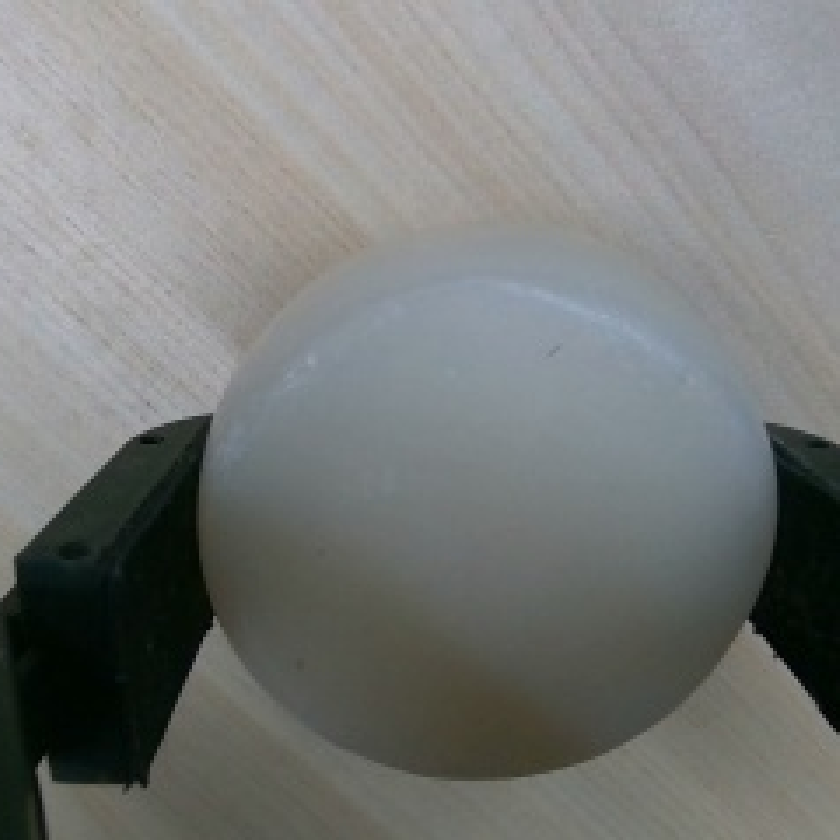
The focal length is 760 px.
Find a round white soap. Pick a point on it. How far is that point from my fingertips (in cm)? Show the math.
Where the fingertips would meet: at (468, 463), depth ≈ 11.2 cm
Round white soap: at (488, 498), depth ≈ 7.7 cm
Forward = object depth - fingertip depth = 7.7 - 11.2 = -3.5 cm
Right of the fingertips ≈ -0.1 cm
Down from the fingertips ≈ 0.1 cm
Distance = sqrt(forward^2 + right^2 + down^2) = sqrt((-3.5)^2 + (-0.1)^2 + 0.1^2) = 3.5 cm
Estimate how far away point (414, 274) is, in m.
0.074
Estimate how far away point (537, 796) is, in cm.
15.6
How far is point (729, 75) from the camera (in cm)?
11.7
